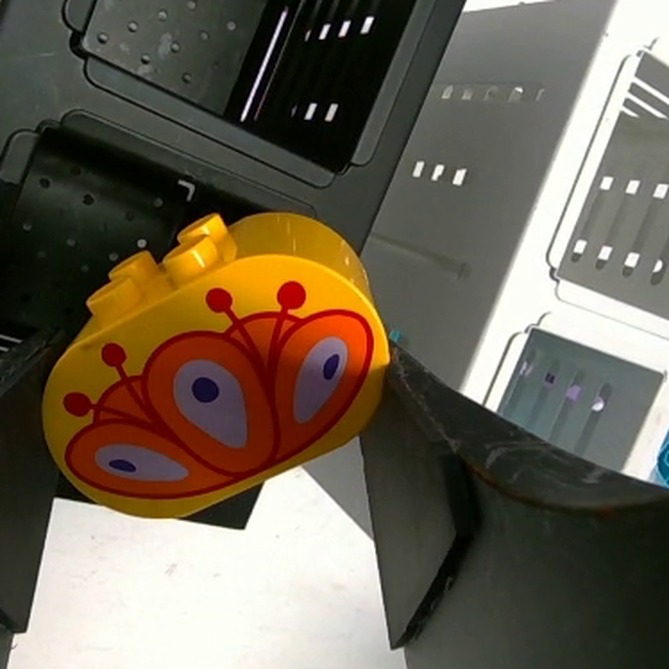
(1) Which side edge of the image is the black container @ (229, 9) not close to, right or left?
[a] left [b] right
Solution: b
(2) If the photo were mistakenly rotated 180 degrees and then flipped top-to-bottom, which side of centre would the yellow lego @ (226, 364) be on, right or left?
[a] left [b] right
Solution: b
